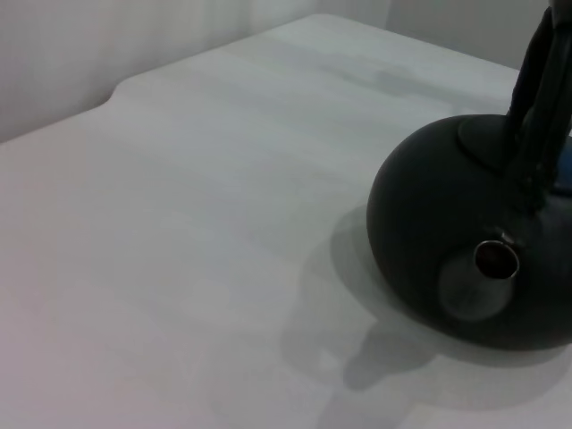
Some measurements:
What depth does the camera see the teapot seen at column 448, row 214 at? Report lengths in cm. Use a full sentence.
The distance from the camera to the teapot seen at column 448, row 214 is 23.7 centimetres.
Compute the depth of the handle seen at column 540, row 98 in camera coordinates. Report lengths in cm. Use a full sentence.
The camera is separated from the handle seen at column 540, row 98 by 22.1 centimetres.
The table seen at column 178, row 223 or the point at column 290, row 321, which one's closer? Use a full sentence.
Measured from the camera, the closer of the point at column 290, row 321 and the table seen at column 178, row 223 is the point at column 290, row 321.
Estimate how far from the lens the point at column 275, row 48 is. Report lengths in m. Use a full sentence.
From the viewpoint of this photo, the point at column 275, row 48 is 0.610 metres away.
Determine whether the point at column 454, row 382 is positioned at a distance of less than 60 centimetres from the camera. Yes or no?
Yes
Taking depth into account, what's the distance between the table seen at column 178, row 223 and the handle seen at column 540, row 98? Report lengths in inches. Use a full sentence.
The distance from the table seen at column 178, row 223 to the handle seen at column 540, row 98 is 7.9 inches.
